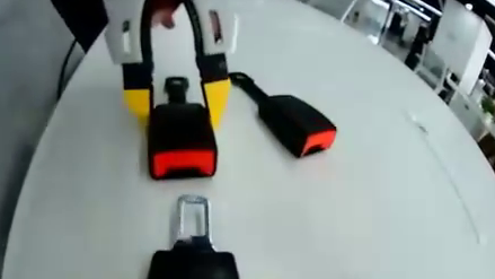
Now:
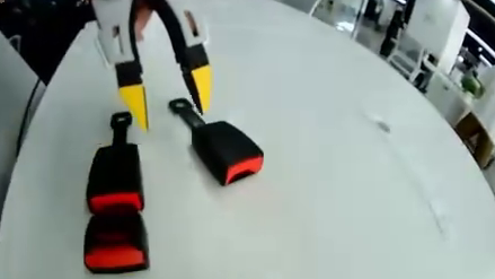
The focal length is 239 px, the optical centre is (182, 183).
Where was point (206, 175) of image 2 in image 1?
[279, 146]
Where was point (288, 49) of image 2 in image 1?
[329, 48]
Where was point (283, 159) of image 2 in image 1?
[345, 142]
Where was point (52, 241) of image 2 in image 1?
[93, 203]
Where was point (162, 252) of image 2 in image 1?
[238, 223]
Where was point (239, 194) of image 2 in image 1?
[310, 169]
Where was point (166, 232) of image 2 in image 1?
[240, 200]
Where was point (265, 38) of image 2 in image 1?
[307, 36]
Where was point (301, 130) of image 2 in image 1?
[356, 119]
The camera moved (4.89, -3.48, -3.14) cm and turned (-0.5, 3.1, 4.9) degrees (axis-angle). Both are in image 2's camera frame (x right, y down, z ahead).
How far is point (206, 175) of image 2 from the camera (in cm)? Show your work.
In image 1: (279, 146)
Lens distortion: too large to triangulate
Estimated depth: about 24.5 cm
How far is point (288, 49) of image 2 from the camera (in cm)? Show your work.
In image 1: (329, 48)
Lens distortion: too large to triangulate
Estimated depth: about 50.0 cm
